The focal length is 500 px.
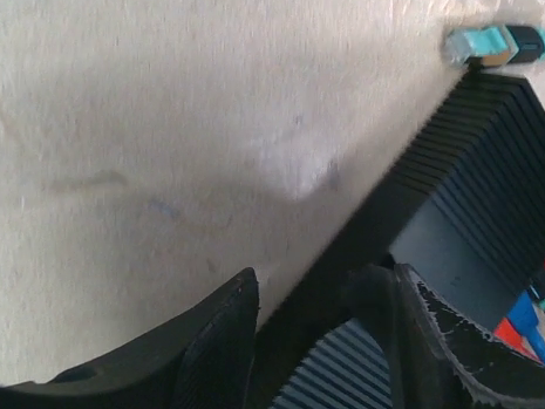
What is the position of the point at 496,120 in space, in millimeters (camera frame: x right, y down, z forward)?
(71, -27, 151)

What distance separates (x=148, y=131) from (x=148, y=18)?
0.027m

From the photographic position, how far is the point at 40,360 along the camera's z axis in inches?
5.48

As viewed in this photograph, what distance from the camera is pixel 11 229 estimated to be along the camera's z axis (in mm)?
127

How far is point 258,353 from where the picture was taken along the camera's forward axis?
0.162m

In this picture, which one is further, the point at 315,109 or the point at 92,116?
the point at 315,109

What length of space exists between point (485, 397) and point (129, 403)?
0.045 metres

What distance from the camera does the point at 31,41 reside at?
118mm

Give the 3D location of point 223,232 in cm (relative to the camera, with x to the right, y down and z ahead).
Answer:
(-1.3, 0.8, 14.9)

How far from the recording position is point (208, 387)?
3.99 inches

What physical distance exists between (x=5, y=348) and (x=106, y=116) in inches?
2.43

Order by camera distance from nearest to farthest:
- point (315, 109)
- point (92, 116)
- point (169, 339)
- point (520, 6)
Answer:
point (169, 339) < point (92, 116) < point (315, 109) < point (520, 6)

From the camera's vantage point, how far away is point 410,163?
163 mm

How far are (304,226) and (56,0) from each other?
0.290ft

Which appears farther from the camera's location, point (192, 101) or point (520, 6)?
point (520, 6)

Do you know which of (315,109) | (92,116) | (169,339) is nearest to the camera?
(169,339)

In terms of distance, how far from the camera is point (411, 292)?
0.125 meters

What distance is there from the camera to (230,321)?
12.0 cm

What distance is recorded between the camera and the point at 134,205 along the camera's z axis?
0.137 meters

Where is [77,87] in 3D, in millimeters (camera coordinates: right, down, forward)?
(-44, -27, 124)

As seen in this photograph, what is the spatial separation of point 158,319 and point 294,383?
0.043 metres

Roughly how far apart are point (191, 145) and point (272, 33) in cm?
3.8

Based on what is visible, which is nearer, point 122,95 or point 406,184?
point 122,95
